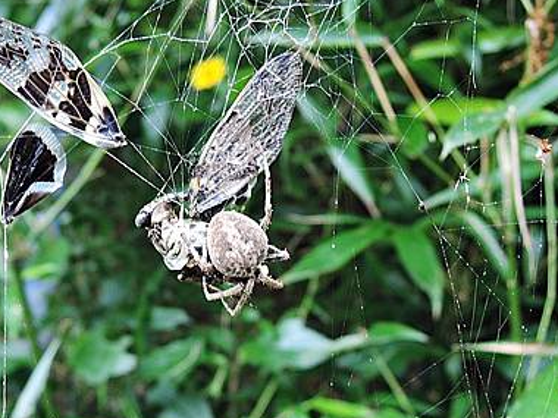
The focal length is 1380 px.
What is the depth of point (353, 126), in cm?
40.9
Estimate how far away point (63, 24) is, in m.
0.460
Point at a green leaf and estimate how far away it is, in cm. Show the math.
Position in the image: (339, 151)
Opposite edges: (304, 96), (376, 210)
Apparent span = sqrt((376 - 304)^2 + (210 - 96)^2) = 135 px
Real span: about 4.0 cm
Distance = focal length * real span / apparent span = 1380 * 4.0 / 135 = 40.9 cm
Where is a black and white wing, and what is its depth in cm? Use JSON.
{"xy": [43, 77], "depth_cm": 24.3}
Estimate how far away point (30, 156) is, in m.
0.242
